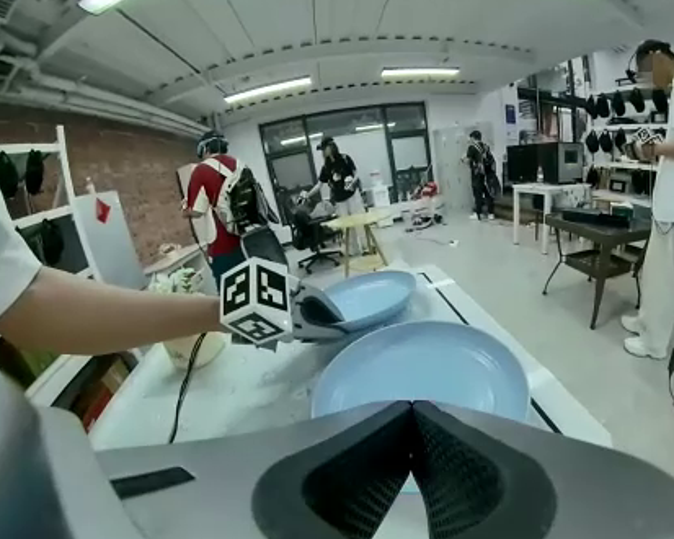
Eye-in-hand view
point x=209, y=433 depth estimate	33.3 cm.
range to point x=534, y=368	24.8 cm.
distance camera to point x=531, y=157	213.7 cm.
